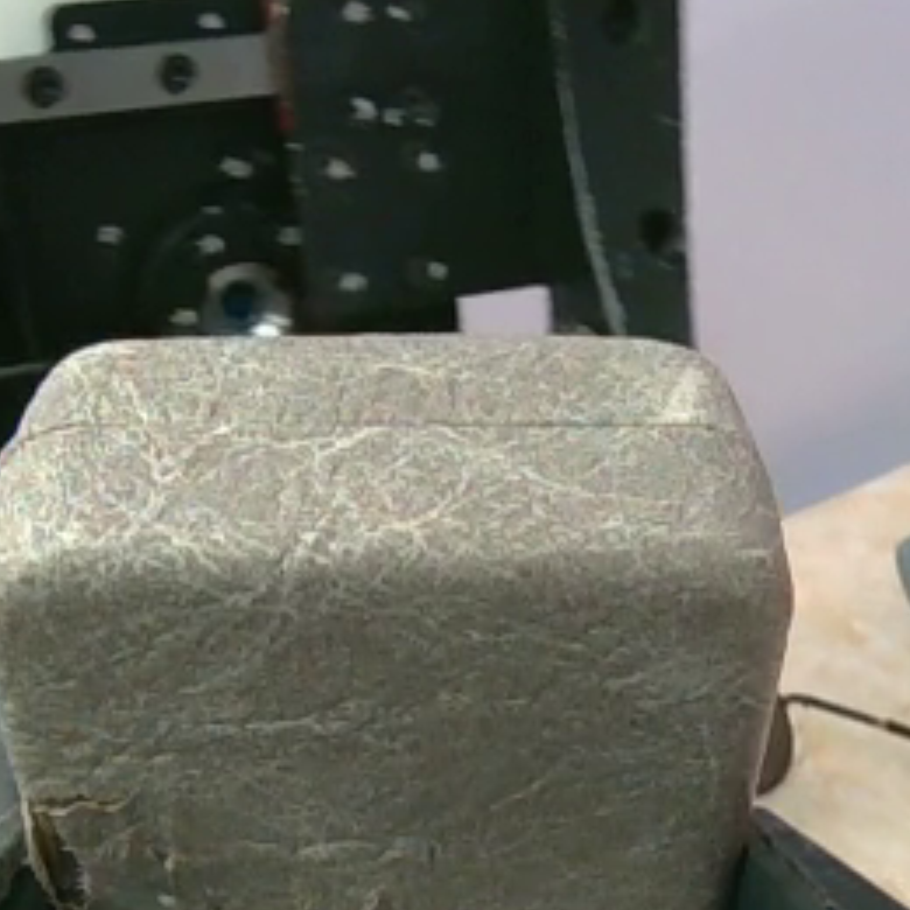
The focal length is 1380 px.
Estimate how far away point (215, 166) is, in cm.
21.4
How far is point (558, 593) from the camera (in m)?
0.102
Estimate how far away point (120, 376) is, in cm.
11.5
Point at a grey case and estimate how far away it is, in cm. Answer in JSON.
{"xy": [383, 635], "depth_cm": 10.5}
